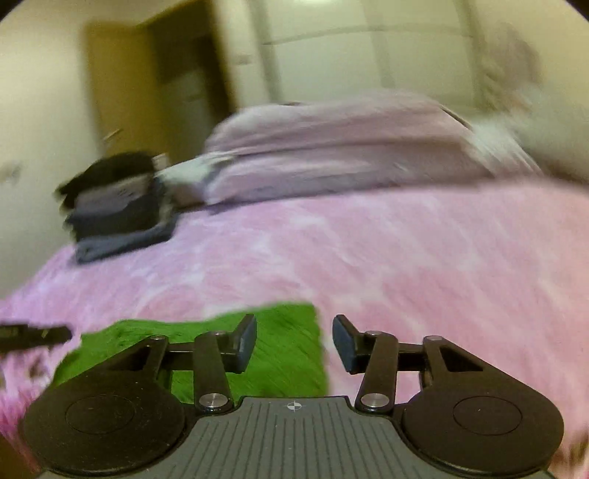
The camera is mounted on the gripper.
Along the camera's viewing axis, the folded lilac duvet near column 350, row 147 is 0.649 m out.
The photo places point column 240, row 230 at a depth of 0.612 m.
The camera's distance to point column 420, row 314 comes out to 0.282 m.
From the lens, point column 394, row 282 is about 0.349 m away.
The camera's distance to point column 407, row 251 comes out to 0.416 m.
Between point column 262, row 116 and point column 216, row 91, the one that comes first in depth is point column 262, row 116.
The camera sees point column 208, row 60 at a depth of 2.500 m.
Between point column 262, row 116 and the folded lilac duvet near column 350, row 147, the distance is 0.261 m.
